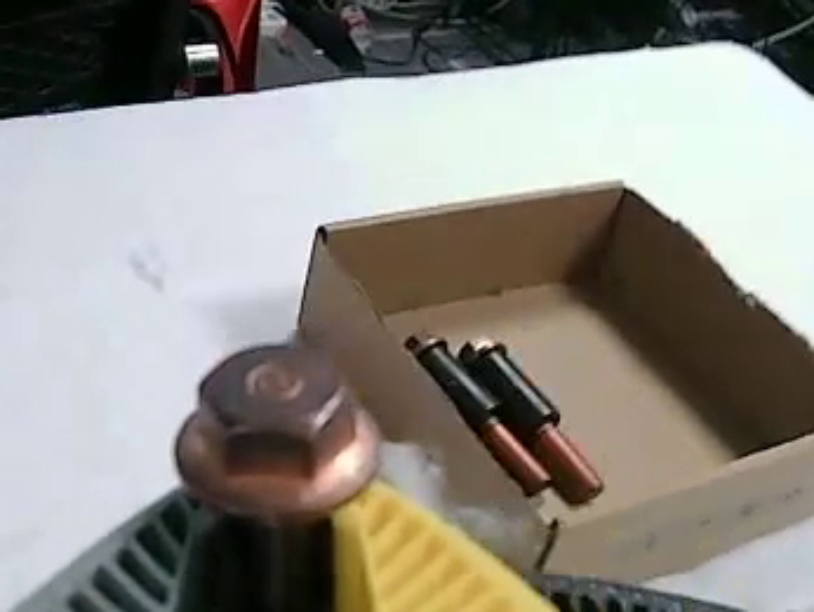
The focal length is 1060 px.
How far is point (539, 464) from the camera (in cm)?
36.8
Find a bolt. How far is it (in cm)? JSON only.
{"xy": [267, 431], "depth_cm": 10.7}
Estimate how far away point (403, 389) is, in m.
0.35
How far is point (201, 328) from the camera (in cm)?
40.0
